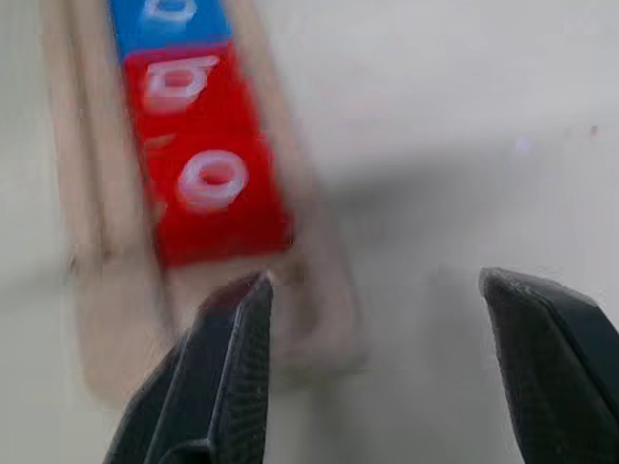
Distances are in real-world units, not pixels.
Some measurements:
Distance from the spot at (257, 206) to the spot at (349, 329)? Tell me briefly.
Straight line: 1.5 inches.
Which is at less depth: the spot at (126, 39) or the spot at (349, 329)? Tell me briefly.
Looks like the spot at (349, 329).
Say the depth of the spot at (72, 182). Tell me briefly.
Estimated at 5.1 inches.
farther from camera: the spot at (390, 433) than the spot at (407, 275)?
No
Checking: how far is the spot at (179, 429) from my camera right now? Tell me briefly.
I'd say 2.4 inches.
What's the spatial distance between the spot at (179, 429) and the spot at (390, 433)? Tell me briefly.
My estimate is 2.7 inches.
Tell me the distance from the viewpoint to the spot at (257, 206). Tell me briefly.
It's about 4.9 inches away.
